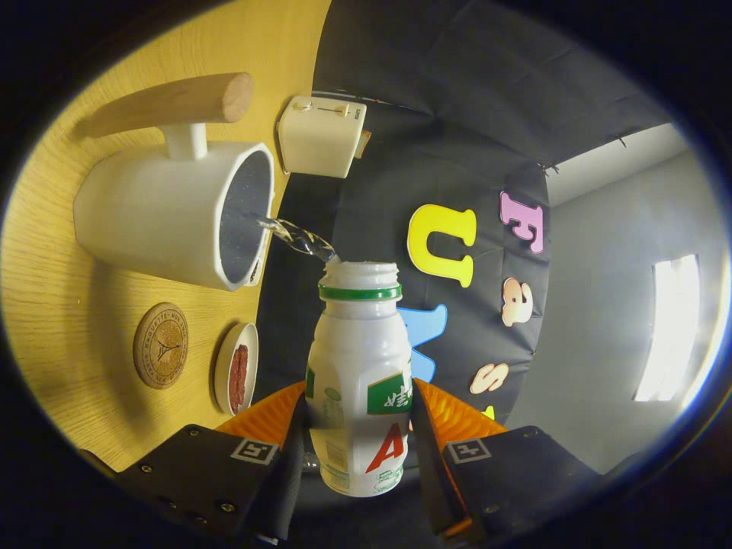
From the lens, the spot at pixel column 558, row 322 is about 1792 mm away.
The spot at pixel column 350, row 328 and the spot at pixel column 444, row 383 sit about 991 mm from each other.
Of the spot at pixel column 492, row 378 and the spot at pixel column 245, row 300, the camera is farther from the spot at pixel column 492, row 378.
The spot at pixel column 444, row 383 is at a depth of 903 mm.
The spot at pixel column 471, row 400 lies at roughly 932 mm from the camera.
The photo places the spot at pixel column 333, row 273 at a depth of 109 mm.
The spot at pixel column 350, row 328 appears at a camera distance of 103 mm.
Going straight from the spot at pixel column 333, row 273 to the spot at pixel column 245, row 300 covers 431 mm.
